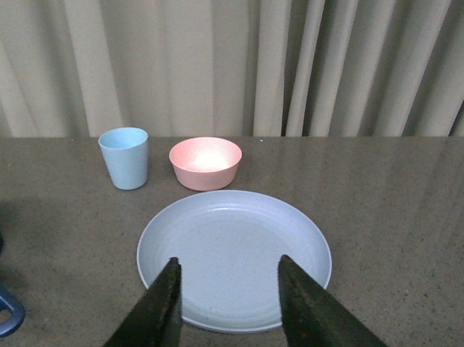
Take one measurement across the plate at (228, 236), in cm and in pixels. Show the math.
True size: about 21.8 cm
Edges: (137, 261), (331, 261)
Size in the image = 331 - 137 = 194 px
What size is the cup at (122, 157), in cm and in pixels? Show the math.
True size: about 10.2 cm
Edges: (122, 127), (122, 189)
Size in the image = 189 - 127 = 62 px
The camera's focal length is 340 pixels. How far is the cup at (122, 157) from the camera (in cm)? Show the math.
Depth = focal length * true size / size in the image = 340 * 10.2 / 62 = 55.9 cm
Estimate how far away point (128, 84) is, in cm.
66.9
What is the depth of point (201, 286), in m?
0.376
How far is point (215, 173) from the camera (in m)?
0.511
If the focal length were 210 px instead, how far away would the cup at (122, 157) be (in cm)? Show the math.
Depth = focal length * true size / size in the image = 210 * 10.2 / 62 = 34.5 cm
